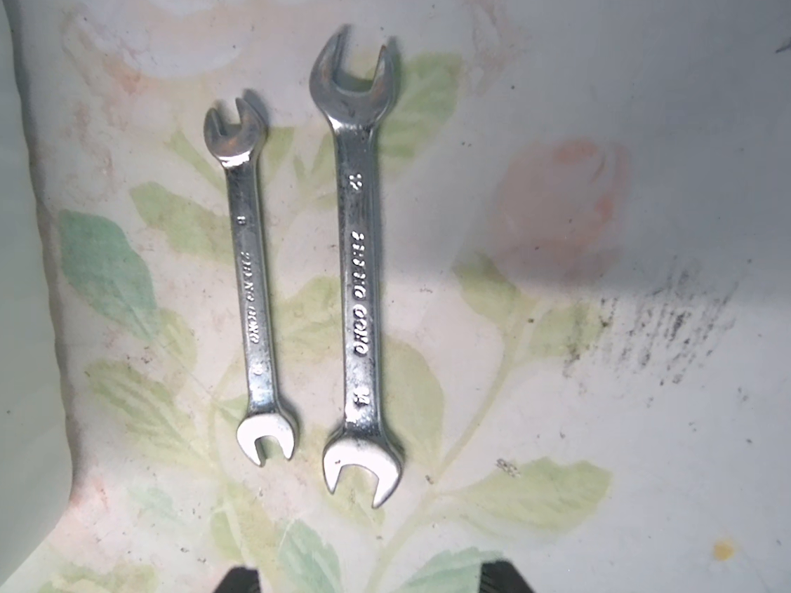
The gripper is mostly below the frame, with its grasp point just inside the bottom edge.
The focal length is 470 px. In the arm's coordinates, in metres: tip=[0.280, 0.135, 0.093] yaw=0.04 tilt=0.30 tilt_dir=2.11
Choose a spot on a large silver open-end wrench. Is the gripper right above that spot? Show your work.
Large silver open-end wrench: pixel (362, 445)
Where the gripper would land: (388, 406)
Gap right in the image ≈ -0.009 m
Gap up in the image ≈ -0.013 m
Image right, in the arm's axes = (cos(yaw), sin(yaw)) = (cos(0.04), sin(0.04)) = (0.999, 0.040)
Image up, in the arm's axes = (-sin(yaw), cos(yaw)) = (-0.040, 0.999)
Move = gap right · image right + gap up · image up = -0.009 · (0.999, 0.040) + (-0.013) · (-0.040, 0.999) = (-0.008, -0.013) m
New position = tip + move = (0.280, 0.135) + (-0.008, -0.013) = (0.272, 0.122) m
Distance to move = √((-0.008)² + (-0.013)²) = 0.015 m
Lined up (within 0.02 m)? 0.015 < 0.02, so yes
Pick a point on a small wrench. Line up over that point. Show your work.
Small wrench: pixel (236, 147)
Where the gripper would land: (388, 406)
Gap right in the image ≈ -0.053 m
Gap up in the image ≈ 0.085 m
Image right, in the arm's axes = (cos(yaw), sin(yaw)) = (cos(0.04), sin(0.04)) = (0.999, 0.040)
Image up, in the arm's axes = (-sin(yaw), cos(yaw)) = (-0.040, 0.999)
Move = gap right · image right + gap up · image up = -0.053 · (0.999, 0.040) + 0.085 · (-0.040, 0.999) = (-0.056, 0.083) m
New position = tip + move = (0.280, 0.135) + (-0.056, 0.083) = (0.224, 0.218) m
Distance to move = √((-0.056)² + 0.083²) = 0.100 m
Lined up before the move (within 0.02 m)? 0.100 ≥ 0.02, so no
